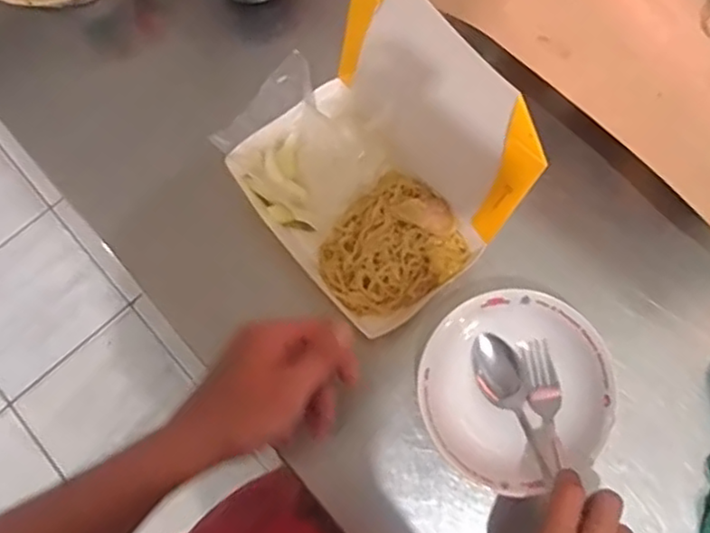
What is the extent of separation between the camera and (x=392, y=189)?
56.4 cm

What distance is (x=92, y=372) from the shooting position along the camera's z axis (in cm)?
150.7

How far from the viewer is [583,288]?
58.8 cm

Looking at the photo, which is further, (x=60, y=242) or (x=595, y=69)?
(x=60, y=242)

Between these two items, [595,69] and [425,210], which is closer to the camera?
[595,69]

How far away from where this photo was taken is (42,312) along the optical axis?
1497mm

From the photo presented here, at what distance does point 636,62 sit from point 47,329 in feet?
4.455

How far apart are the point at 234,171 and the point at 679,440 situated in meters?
0.434

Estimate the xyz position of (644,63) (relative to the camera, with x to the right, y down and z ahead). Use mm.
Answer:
(223, -156, 486)

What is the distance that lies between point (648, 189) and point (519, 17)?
19.5 cm

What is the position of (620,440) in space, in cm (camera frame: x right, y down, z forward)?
(22.1, 14.3, 54.5)

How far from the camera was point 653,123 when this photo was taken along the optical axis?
0.471m

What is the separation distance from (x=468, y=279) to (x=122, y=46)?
44.7cm

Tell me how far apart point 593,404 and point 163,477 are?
0.307m

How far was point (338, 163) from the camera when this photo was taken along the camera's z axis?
0.580 m

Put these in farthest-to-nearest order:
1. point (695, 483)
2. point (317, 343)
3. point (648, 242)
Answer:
point (648, 242) > point (695, 483) > point (317, 343)

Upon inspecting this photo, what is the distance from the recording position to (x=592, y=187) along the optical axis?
59.1 cm

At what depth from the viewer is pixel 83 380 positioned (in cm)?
150.6

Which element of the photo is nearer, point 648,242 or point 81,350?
point 648,242

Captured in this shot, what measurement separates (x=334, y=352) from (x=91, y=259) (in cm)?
118.1

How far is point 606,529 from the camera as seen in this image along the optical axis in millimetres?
417

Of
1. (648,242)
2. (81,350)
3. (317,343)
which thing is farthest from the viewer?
(81,350)

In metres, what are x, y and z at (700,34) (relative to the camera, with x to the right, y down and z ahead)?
(0.276, -0.185, 0.497)
